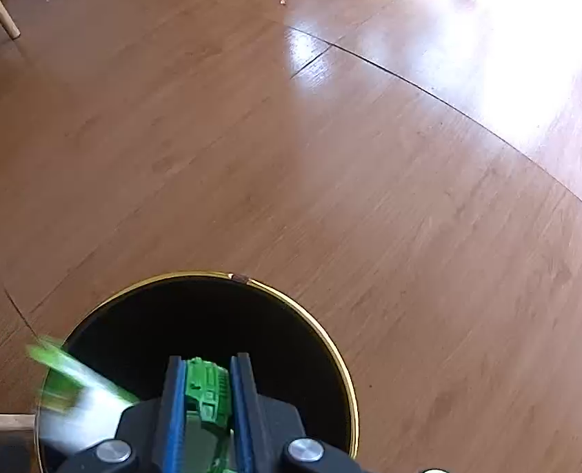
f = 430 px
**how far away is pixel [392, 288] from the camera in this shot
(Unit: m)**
0.588

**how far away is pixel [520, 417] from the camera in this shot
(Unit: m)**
0.494

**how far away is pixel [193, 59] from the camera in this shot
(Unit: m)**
0.840

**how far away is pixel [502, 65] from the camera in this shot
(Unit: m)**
0.827

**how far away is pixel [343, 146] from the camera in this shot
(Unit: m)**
0.709

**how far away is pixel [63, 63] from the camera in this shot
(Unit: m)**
0.885

